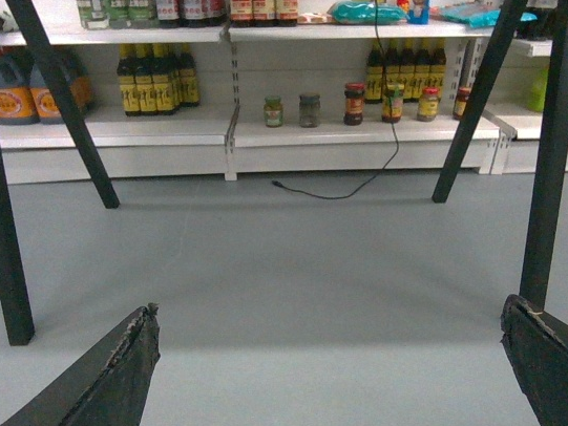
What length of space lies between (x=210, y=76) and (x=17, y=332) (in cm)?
118.9

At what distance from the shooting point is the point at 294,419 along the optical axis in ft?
2.358

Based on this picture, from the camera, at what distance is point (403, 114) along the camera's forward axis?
158.3 cm

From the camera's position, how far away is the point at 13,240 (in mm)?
823

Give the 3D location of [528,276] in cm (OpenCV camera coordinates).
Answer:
(49.0, 12.8, 84.1)

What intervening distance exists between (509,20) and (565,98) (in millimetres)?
285

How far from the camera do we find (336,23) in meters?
1.377

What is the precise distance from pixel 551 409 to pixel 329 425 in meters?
0.701

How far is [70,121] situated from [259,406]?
2.802 ft

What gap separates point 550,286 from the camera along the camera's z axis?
0.995 metres

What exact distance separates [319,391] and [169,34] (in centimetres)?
112.2

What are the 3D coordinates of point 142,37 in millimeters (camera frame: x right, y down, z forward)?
(-438, -545, 1320)

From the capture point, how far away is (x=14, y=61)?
4.823ft

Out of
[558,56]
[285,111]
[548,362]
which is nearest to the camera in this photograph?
[548,362]

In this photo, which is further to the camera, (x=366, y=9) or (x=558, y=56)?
(x=366, y=9)

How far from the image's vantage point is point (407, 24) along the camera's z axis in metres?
1.360

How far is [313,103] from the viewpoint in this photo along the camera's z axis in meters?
1.445

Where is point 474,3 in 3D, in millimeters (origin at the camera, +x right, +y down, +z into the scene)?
(675, -748, 1507)

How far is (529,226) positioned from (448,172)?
1.563ft

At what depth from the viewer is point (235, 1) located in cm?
131.5

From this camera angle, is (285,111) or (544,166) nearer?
(544,166)

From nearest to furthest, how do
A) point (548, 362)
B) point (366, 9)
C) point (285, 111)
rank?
point (548, 362), point (366, 9), point (285, 111)

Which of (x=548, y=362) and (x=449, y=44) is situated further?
(x=449, y=44)
